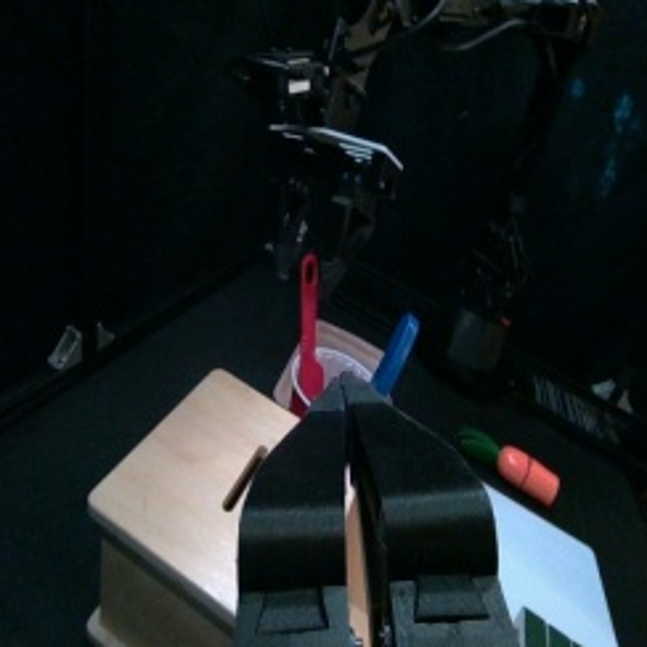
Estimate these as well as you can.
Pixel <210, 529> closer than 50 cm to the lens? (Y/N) Y
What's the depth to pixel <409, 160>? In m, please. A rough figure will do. Around 0.91 m.
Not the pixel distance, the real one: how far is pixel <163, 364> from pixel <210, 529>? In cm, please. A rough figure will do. Estimated: 30 cm.
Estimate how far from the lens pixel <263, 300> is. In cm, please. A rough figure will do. Its depth is about 69 cm.
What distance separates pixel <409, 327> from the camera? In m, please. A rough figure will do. Somewhere near 0.37 m.
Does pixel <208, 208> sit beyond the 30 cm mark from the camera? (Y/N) Y
